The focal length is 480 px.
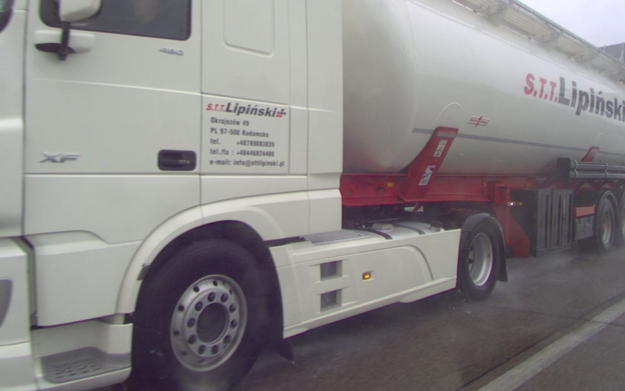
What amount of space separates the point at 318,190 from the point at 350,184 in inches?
16.0

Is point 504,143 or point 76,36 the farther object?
point 504,143

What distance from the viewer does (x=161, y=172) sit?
2.78 metres

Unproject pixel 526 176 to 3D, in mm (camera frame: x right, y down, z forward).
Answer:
(3327, -312, 7972)

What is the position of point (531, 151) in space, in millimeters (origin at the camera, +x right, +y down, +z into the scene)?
(3099, -613, 7256)

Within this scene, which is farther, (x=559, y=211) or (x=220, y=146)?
(x=559, y=211)

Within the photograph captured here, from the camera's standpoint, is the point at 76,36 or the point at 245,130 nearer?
the point at 76,36

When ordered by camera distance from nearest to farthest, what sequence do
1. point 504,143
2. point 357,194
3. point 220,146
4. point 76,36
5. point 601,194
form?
point 76,36
point 220,146
point 357,194
point 504,143
point 601,194

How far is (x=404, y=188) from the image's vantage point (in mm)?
5555

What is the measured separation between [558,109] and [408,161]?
10.4 feet

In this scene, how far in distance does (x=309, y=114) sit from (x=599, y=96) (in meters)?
6.93

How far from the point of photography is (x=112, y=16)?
2.40 m

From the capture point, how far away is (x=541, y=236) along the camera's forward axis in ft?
23.3

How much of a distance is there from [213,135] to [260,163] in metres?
0.44

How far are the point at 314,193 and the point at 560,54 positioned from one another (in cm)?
600

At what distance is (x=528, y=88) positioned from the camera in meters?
6.45

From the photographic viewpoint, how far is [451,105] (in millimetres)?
5223

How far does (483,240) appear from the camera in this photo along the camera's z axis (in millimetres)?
6237

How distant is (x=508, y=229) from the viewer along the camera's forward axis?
7.22 meters

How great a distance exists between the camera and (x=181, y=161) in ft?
9.32

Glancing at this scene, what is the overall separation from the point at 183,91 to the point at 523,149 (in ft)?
18.2

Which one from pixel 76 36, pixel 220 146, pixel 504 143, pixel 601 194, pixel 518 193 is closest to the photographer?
pixel 76 36

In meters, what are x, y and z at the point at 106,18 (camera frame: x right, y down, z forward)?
(-1.11, -0.92, 2.45)
